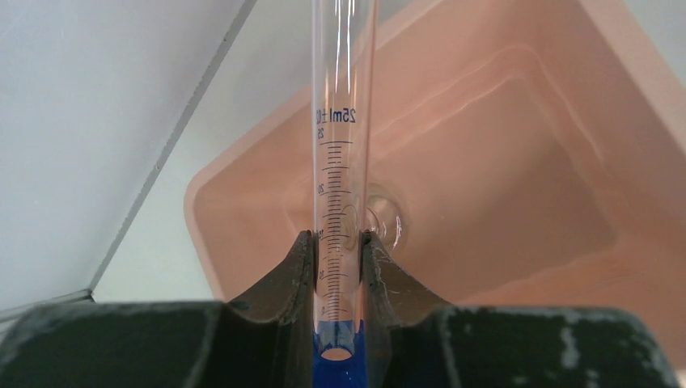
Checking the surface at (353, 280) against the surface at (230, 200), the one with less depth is the surface at (353, 280).
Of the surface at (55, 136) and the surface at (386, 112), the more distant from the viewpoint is the surface at (55, 136).
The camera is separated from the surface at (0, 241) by 0.453 metres.
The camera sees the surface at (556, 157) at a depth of 0.278 metres.
